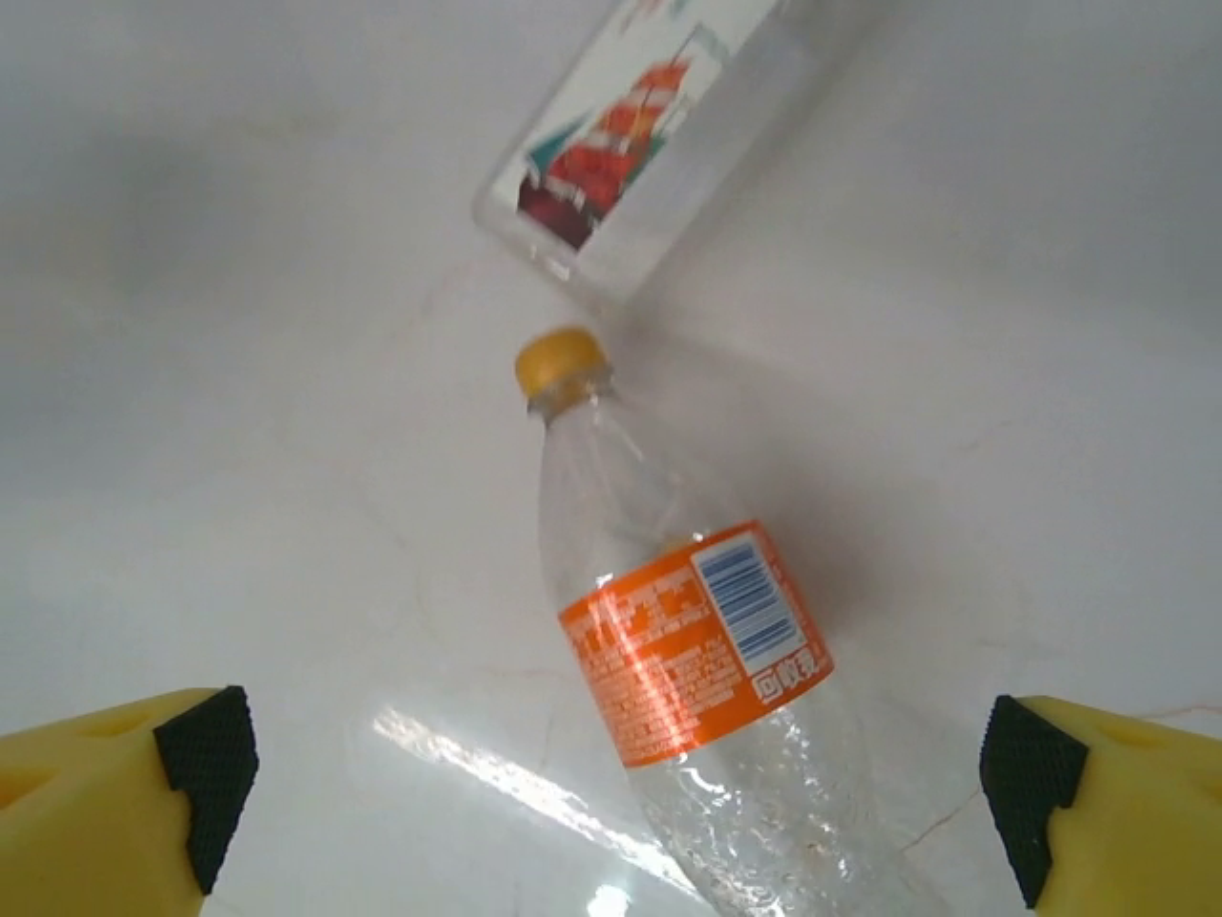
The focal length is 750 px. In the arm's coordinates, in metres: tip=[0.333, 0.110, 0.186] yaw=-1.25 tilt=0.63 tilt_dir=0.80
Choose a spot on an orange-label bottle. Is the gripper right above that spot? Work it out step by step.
Orange-label bottle: pixel (697, 650)
Where the gripper would land: (751, 618)
Error right in the image ~ -0.013 m
Error up in the image ~ -0.008 m
Image right, in the arm's axes = (cos(yaw), sin(yaw)) = (cos(-1.25), sin(-1.25)) = (0.315, -0.949)
Image up, in the arm's axes = (-sin(yaw), cos(yaw)) = (0.949, 0.315)
Move = error right * image right + error up * image up = -0.013 * (0.315, -0.949) + (-0.008) * (0.949, 0.315) = (-0.012, 0.010) m
Goal = tip + move = (0.333, 0.110) + (-0.012, 0.010) = (0.321, 0.120) m
Length of the move = sqrt((-0.012)**2 + 0.010**2) = 0.016 m
Lined up (within 0.02 m)? 0.016 < 0.02, so yes
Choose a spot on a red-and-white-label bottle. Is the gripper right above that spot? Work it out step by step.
Red-and-white-label bottle: pixel (623, 153)
Where the gripper would land: (751, 618)
Error right in the image ~ -0.035 m
Error up in the image ~ 0.133 m
Image right, in the arm's axes = (cos(yaw), sin(yaw)) = (cos(-1.25), sin(-1.25)) = (0.315, -0.949)
Image up, in the arm's axes = (-sin(yaw), cos(yaw)) = (0.949, 0.315)
Move = error right * image right + error up * image up = -0.035 * (0.315, -0.949) + 0.133 * (0.949, 0.315) = (0.115, 0.075) m
Goal = tip + move = (0.333, 0.110) + (0.115, 0.075) = (0.448, 0.185) m
Length of the move = sqrt(0.115**2 + 0.075**2) = 0.137 m
Lined up (within 0.02 m)? 0.137 >= 0.02, so no
